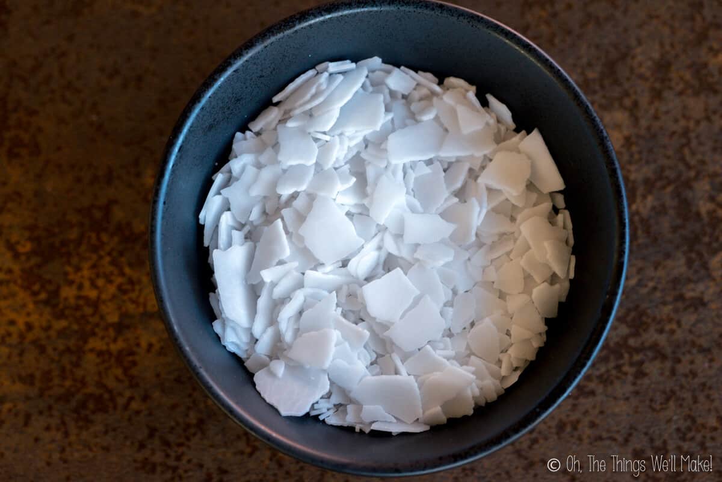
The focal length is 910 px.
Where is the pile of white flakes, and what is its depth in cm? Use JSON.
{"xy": [385, 247], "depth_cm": 24.1}
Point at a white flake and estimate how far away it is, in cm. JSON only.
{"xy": [235, 283], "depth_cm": 23.9}
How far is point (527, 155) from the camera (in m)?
0.244
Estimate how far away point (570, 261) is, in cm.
24.2
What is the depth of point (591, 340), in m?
0.219
